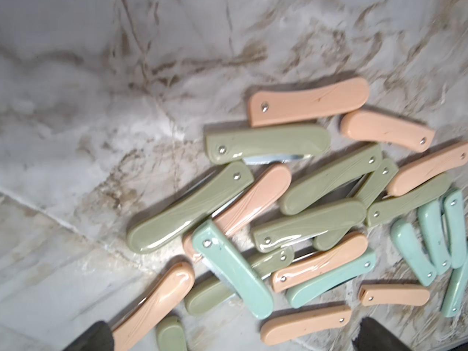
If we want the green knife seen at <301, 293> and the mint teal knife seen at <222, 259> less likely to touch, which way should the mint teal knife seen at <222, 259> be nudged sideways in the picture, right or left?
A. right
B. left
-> B
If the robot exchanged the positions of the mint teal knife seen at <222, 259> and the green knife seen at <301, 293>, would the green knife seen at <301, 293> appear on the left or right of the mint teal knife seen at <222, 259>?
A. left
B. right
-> A
